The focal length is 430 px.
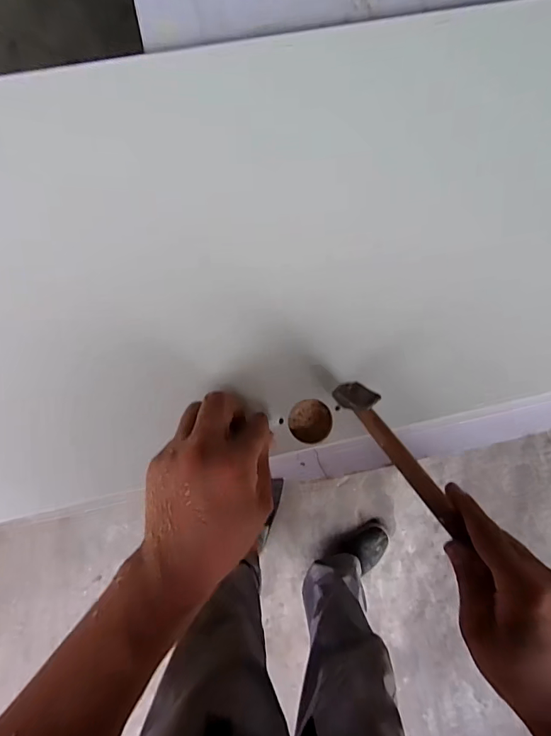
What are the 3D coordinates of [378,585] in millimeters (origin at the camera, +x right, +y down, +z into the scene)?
(283, 594, 1181)

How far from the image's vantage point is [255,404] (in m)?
0.355

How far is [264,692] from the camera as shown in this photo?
2.063 ft

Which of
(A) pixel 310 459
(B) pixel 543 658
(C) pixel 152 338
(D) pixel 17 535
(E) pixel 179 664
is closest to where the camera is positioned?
(B) pixel 543 658

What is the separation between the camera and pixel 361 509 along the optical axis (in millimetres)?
1188

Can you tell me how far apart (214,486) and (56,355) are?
22.55 inches

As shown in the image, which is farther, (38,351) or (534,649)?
(38,351)

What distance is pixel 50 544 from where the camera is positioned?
3.844ft

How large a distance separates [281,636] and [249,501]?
1080 mm

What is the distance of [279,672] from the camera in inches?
44.46

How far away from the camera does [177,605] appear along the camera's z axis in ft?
0.869

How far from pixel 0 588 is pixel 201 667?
82.2 cm

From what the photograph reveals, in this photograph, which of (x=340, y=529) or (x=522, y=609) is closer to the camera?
(x=522, y=609)

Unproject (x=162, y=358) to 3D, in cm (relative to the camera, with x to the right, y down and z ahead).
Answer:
(-20.1, -1.6, 79.1)

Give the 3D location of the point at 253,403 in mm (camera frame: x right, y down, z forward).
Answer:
(-17, 29, 355)

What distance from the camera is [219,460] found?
27.0cm

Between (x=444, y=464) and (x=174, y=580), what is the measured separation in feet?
3.448

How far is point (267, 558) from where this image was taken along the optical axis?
1174mm

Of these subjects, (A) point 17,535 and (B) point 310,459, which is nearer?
(B) point 310,459

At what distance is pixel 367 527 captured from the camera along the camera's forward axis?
117.5 cm

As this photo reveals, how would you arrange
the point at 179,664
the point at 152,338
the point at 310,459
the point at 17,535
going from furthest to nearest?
the point at 17,535
the point at 152,338
the point at 179,664
the point at 310,459

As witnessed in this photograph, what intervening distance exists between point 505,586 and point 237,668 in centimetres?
48.3

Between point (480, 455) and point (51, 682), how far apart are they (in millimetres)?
1154
